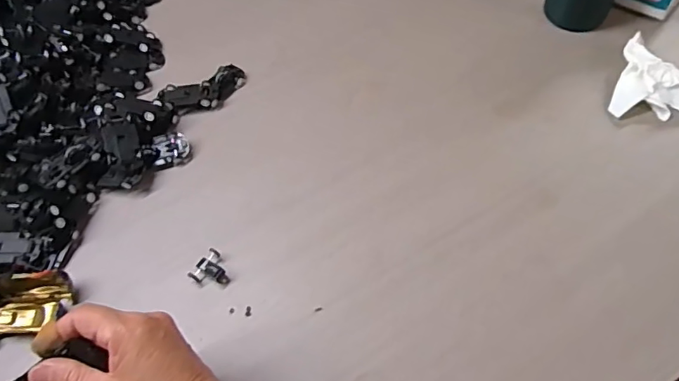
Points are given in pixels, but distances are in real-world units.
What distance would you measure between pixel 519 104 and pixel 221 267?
0.342 m

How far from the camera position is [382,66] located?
581 millimetres

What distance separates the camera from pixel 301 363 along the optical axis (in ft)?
1.336

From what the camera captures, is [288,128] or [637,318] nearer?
[637,318]

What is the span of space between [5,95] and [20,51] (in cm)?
6.2

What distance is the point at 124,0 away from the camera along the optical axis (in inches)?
24.93

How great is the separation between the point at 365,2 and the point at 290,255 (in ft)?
1.111

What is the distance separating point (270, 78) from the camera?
1.885 ft

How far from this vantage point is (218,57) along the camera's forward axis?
0.593 meters

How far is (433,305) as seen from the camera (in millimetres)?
430

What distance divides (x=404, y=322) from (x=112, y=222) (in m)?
0.289

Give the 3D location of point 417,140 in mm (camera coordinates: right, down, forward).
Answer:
(80, -50, 529)

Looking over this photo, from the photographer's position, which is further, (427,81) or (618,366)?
(427,81)

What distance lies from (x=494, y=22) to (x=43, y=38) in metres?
0.497

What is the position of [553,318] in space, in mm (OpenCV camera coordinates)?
(171, 104, 413)

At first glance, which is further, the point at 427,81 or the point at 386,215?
the point at 427,81

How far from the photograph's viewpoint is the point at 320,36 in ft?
1.991

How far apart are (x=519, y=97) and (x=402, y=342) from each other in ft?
0.952

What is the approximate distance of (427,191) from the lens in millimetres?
493

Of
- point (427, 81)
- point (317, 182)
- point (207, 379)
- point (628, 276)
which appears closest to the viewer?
point (207, 379)

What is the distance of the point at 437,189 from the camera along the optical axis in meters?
0.493

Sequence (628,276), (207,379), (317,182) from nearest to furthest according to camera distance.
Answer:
(207,379) → (628,276) → (317,182)

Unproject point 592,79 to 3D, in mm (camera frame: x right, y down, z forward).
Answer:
(260, -114, 540)
